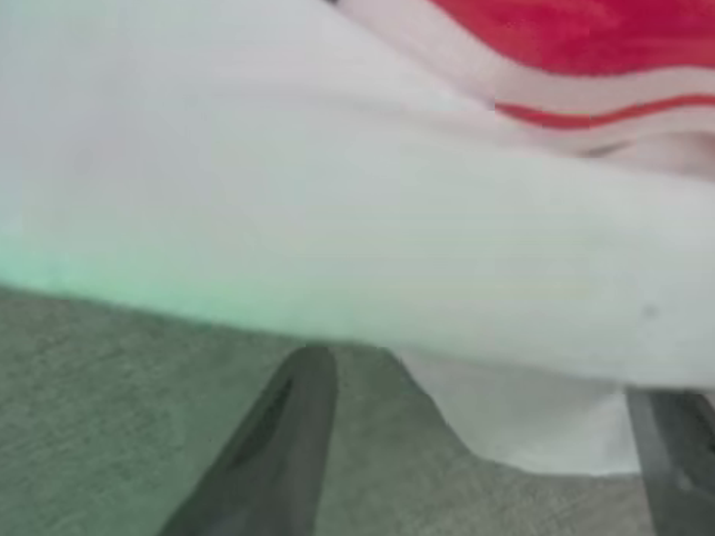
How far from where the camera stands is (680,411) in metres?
0.082

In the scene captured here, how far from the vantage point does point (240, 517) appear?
0.244 ft

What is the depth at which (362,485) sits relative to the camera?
0.399ft

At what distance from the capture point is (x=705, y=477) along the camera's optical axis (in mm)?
71

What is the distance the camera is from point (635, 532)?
131mm

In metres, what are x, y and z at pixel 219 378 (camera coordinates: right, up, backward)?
(-0.020, -0.017, -0.116)

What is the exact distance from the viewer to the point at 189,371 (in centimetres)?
11.5

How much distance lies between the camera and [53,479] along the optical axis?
115 millimetres

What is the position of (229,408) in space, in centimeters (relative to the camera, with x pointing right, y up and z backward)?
(-1.9, -2.1, -11.7)

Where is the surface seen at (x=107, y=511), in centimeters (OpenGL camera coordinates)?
(-3.6, -3.6, -11.7)

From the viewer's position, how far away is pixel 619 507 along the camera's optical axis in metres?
0.130

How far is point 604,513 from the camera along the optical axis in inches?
5.10
